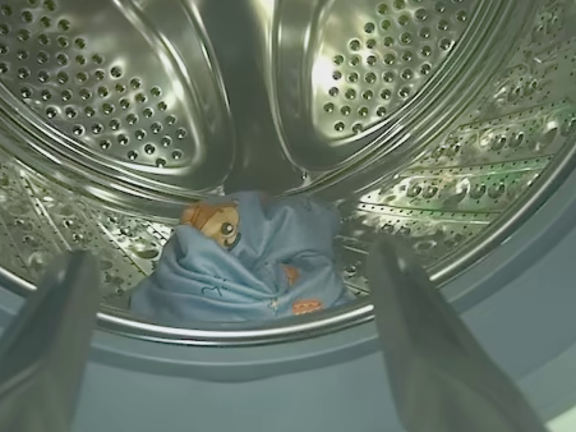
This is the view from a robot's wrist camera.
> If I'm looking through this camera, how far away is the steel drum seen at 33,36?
451 mm
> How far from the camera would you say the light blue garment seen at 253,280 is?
346 mm
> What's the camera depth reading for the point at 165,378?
255 mm
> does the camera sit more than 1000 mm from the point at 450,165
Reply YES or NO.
NO
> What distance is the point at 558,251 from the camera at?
240 mm
